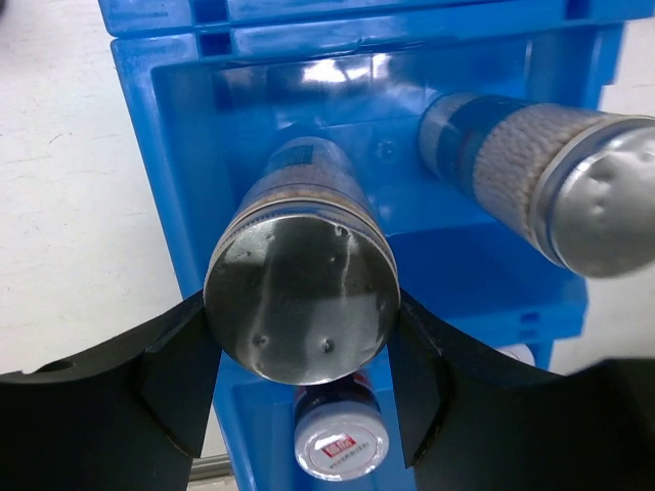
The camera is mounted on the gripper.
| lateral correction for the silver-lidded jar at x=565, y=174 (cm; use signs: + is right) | 9 |
